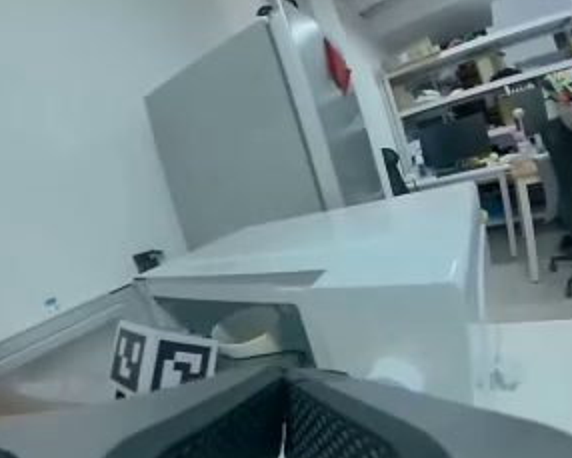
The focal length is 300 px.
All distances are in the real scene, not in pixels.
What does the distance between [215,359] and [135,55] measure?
1.136 metres

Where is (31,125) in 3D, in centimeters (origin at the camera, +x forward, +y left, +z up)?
(67.9, 72.7, 29.3)

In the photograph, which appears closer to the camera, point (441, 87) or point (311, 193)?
point (311, 193)

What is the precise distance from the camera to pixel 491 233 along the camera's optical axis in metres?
2.638

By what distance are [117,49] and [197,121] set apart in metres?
0.509

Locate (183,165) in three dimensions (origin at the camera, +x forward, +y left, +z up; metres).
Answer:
(0.858, 0.306, 0.190)

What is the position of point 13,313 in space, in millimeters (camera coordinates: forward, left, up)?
(601, 697, -220)

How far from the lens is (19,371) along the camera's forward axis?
0.280 meters

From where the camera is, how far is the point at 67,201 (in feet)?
2.453

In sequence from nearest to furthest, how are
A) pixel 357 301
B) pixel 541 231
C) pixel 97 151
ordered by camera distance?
1. pixel 357 301
2. pixel 97 151
3. pixel 541 231

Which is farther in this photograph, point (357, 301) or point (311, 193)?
point (311, 193)

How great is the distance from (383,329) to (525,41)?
11.885 feet

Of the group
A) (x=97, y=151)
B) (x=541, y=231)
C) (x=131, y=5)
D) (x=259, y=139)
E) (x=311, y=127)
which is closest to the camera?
(x=311, y=127)

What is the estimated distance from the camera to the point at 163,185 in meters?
0.994

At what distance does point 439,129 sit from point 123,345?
9.293ft

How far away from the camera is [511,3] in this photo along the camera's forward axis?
2.653 metres

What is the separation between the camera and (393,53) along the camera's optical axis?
357.2 centimetres

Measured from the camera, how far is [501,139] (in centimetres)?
264.1

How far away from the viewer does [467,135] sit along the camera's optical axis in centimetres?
230.5

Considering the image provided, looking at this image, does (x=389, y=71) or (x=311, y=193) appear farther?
(x=389, y=71)

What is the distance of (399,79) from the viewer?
9.391 feet

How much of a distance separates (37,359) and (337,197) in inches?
23.63

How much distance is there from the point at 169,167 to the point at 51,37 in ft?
1.976
